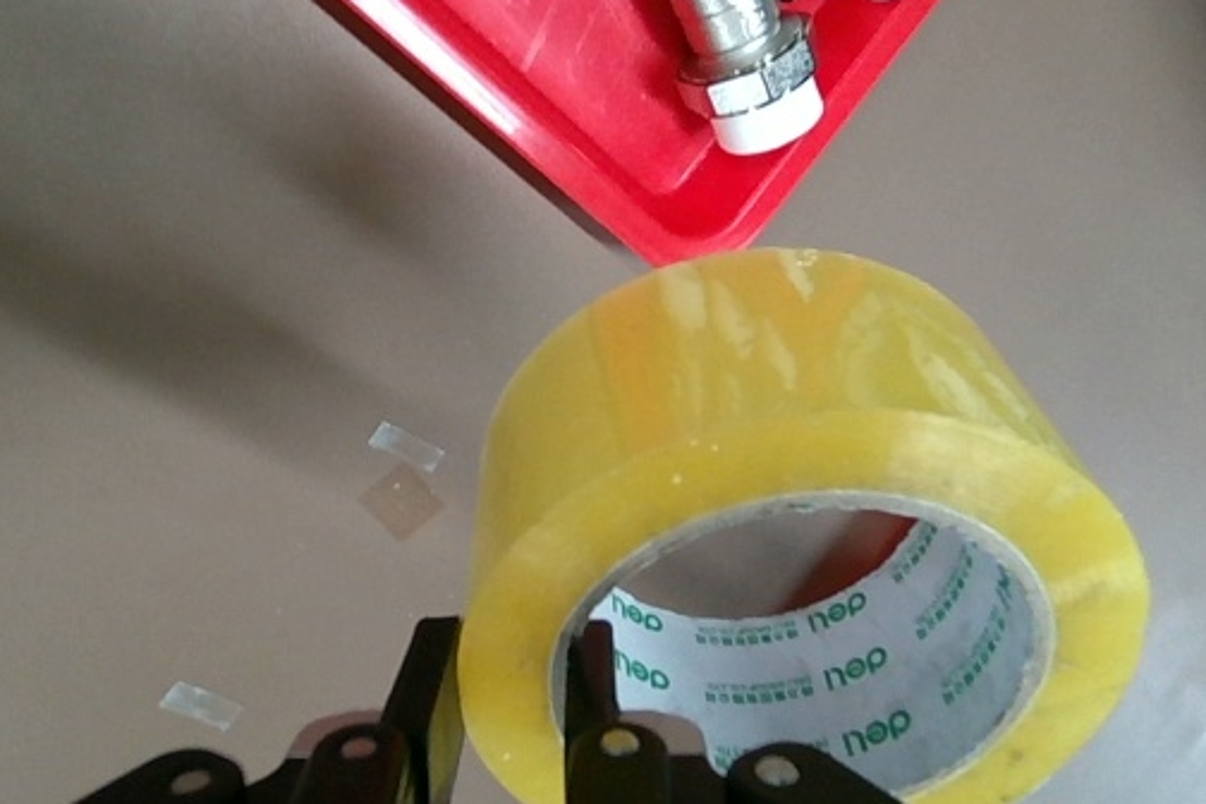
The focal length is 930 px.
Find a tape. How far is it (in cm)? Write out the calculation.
Pixel: (738, 388)
Opposite edges: (477, 532), (1134, 544)
Span in pixels = √((1134 − 477)² + (544 − 532)²) = 657 px
Actual span ≈ 9.4 cm
Distance from the camera = focal length × actual span ÷ span in pixels = 930 × 9.4 ÷ 657 = 13.3 cm
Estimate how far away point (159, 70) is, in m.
0.280
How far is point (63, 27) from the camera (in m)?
0.265
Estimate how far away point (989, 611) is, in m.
0.157
